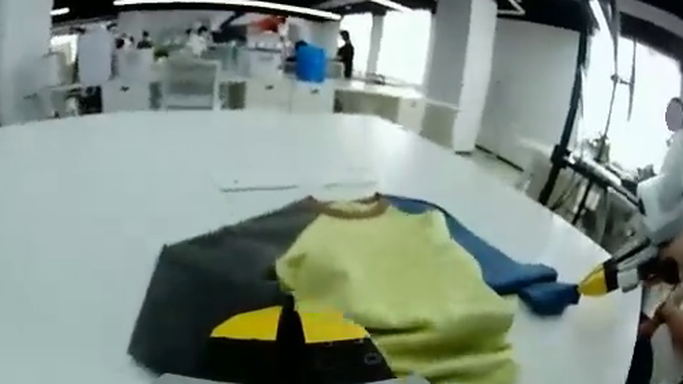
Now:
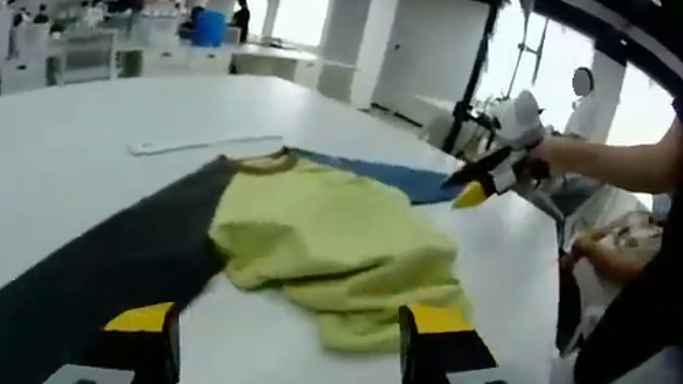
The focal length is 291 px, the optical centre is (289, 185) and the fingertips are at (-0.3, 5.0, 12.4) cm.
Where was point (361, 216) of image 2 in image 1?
[432, 277]
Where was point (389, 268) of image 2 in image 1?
[437, 332]
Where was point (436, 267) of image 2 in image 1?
[487, 334]
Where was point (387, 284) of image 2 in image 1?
[430, 348]
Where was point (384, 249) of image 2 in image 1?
[436, 311]
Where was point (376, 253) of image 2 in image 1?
[426, 315]
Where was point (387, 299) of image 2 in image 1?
[427, 364]
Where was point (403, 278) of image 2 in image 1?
[449, 343]
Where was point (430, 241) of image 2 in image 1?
[487, 307]
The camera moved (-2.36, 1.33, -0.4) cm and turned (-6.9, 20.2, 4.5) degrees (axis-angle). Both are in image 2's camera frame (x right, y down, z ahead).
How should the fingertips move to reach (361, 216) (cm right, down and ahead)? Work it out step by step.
Same point in image 1: (432, 277)
Lens distortion: too large to triangulate
Estimated depth ≈ 26.1 cm
Right of the camera ≈ 6.6 cm
Down from the camera ≈ 2.9 cm
Offset = (right, down, depth) - fingertips = (6.6, 2.9, 26.1) - (-0.3, 5.0, 12.4) = (6.9, -2.1, 13.7) cm
Between the fingers? no
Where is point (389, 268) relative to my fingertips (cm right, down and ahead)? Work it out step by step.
Same point in image 1: (437, 332)
Lens distortion: too large to triangulate
Estimated depth ≈ 21.7 cm
Right of the camera ≈ 8.1 cm
Down from the camera ≈ 6.7 cm
Offset = (right, down, depth) - fingertips = (8.1, 6.7, 21.7) - (-0.3, 5.0, 12.4) = (8.4, 1.7, 9.3) cm
Between the fingers? no
